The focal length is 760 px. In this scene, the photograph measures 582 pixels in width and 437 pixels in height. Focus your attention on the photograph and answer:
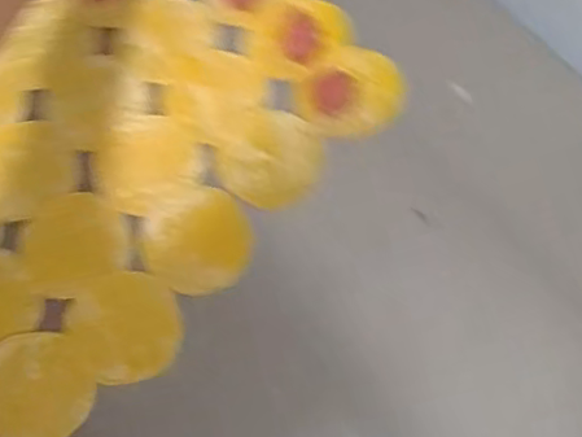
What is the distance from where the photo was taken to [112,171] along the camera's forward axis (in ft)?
1.975

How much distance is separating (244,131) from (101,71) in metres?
0.133

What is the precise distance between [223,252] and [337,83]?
16.6 cm

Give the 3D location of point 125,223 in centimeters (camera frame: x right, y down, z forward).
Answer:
(-13.0, 0.4, 58.7)

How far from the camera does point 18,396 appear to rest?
0.543m

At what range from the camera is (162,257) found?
577mm

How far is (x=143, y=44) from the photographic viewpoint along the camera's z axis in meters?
0.643

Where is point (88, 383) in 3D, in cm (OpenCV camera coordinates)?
(-14.8, 12.0, 54.7)

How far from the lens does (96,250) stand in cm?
57.6

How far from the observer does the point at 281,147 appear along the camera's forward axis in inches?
23.98

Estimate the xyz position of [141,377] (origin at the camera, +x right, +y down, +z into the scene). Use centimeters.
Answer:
(-10.9, 11.7, 54.9)

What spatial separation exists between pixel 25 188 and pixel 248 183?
0.176 metres

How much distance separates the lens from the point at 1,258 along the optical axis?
22.60 inches

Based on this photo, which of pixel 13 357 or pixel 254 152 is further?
pixel 254 152

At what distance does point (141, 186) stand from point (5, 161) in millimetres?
113

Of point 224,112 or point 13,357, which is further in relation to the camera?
point 224,112

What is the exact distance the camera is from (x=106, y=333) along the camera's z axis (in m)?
0.558

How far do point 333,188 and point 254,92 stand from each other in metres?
0.105

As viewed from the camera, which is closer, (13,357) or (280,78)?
(13,357)

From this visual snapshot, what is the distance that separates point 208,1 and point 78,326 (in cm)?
29.8

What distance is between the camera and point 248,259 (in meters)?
0.578
